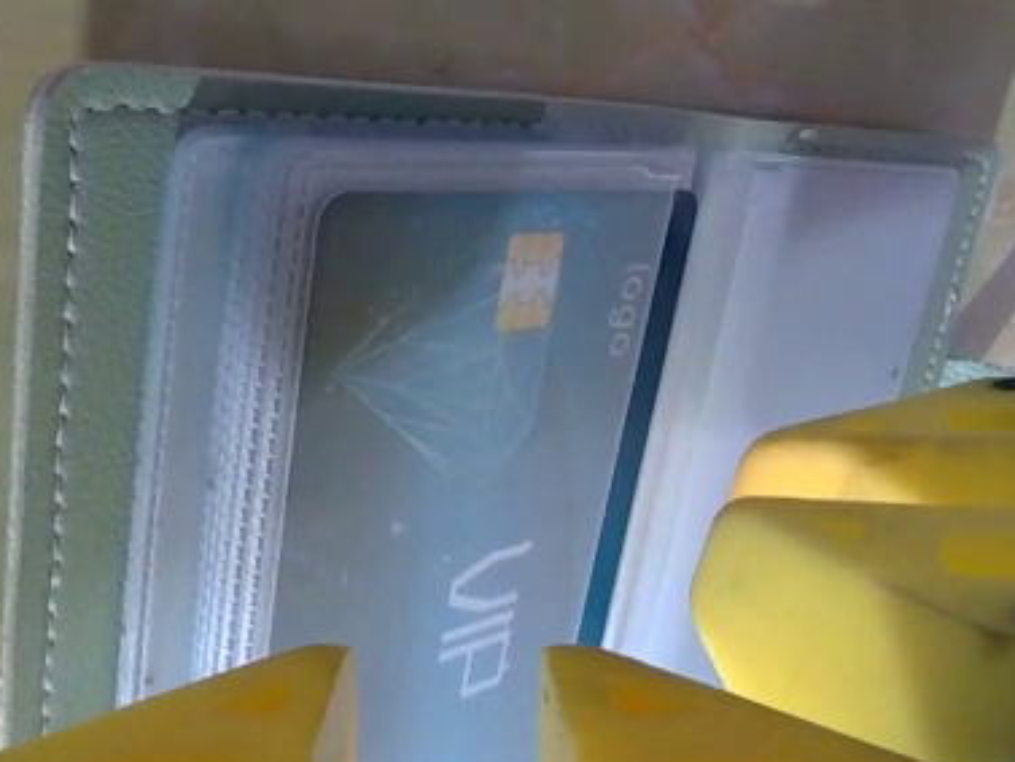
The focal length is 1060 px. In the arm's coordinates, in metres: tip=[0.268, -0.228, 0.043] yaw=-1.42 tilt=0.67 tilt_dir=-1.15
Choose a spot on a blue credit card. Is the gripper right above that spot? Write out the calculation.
Blue credit card: pixel (461, 437)
Spot straight below the gripper: (337, 539)
Gap right in the image ≈ 0.015 m
Gap up in the image ≈ 0.008 m
Image right, in the arm's axes = (cos(yaw), sin(yaw)) = (cos(-1.42), sin(-1.42)) = (0.150, -0.989)
Image up, in the arm's axes = (-sin(yaw), cos(yaw)) = (0.989, 0.150)
Move = gap right × image right + gap up × image up = 0.015 × (0.150, -0.989) + 0.008 × (0.989, 0.150) = (0.010, -0.014) m
Goal = tip + move = (0.268, -0.228) + (0.010, -0.014) = (0.278, -0.242) m
Length of the move = √(0.010² + (-0.014)²) = 0.017 m
Lined up (within 0.02 m)? 0.017 < 0.02, so yes
